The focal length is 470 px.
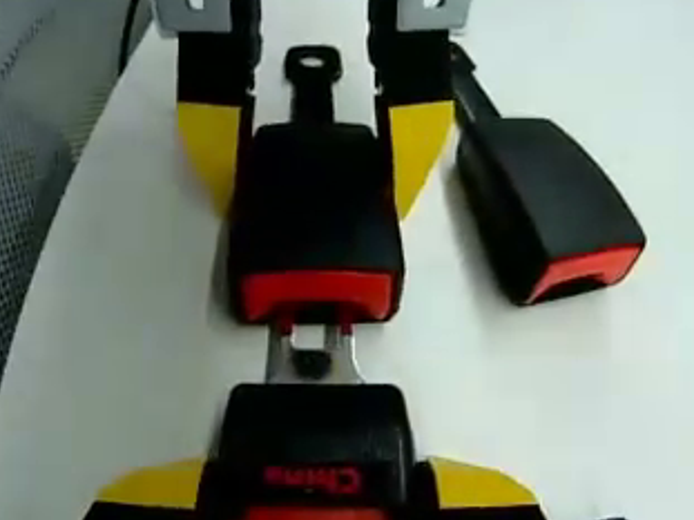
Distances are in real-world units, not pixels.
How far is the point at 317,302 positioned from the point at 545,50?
0.760 feet

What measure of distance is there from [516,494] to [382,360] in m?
0.072

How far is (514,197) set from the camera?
0.506ft

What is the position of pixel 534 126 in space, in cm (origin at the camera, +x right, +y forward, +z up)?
(7.7, 17.7, 5.3)

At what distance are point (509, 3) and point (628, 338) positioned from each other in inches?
9.91

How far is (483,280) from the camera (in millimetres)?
172

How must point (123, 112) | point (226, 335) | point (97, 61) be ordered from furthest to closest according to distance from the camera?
point (97, 61), point (123, 112), point (226, 335)

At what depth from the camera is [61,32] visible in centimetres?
22.7

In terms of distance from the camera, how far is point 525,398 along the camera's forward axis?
14.9 centimetres

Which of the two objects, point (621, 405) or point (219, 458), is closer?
point (219, 458)

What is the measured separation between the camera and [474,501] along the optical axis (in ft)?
0.287

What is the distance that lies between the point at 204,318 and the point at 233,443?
2.23 inches

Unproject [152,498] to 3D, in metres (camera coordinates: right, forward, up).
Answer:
(-0.038, 0.081, -0.049)

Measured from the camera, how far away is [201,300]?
0.159 metres

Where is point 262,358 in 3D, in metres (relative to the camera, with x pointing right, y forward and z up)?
(-0.027, 0.151, -0.032)

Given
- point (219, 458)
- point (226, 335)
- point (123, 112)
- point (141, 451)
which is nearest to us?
point (219, 458)

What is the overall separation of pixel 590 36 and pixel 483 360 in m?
0.264

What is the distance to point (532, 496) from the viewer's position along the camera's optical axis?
0.281 feet

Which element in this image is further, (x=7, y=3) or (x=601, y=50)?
(x=601, y=50)

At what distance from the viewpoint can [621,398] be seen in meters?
0.149

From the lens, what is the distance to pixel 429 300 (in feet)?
0.544

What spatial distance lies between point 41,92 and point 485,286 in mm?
251

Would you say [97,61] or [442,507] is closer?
[442,507]
